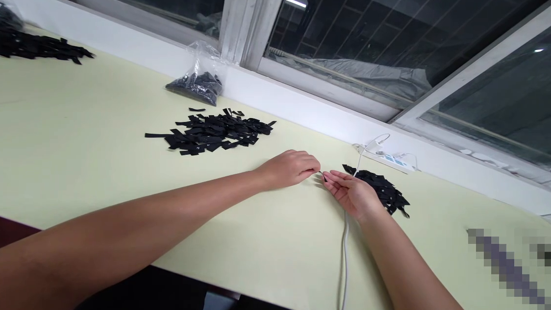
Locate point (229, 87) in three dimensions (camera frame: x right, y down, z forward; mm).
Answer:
(-179, -347, 587)

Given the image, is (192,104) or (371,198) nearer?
(371,198)

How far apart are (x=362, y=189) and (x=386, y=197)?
18.5 centimetres

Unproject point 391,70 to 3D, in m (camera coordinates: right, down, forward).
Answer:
(0.525, -0.507, 0.661)

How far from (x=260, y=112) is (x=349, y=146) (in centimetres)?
42.8

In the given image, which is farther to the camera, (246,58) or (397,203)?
(246,58)

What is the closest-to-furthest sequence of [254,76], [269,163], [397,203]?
1. [269,163]
2. [397,203]
3. [254,76]

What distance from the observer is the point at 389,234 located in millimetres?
262

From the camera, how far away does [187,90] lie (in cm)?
48.9

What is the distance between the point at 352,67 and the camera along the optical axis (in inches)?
27.28

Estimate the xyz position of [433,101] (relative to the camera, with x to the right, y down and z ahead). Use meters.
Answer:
(0.560, -0.254, 0.526)

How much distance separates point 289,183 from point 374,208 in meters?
0.162

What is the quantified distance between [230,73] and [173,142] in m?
0.414

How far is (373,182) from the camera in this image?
44.0cm

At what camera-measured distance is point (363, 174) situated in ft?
1.515

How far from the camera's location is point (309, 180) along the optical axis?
0.400 metres

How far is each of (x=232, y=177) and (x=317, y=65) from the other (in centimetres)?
80.6

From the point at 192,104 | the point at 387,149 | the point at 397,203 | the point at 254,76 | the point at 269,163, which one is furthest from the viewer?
the point at 387,149

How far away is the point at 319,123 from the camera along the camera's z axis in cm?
63.0

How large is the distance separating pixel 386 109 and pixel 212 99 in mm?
695

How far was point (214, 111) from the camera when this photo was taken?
50.2 cm

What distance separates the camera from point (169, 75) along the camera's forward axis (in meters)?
0.556

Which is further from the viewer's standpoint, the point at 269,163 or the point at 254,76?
the point at 254,76
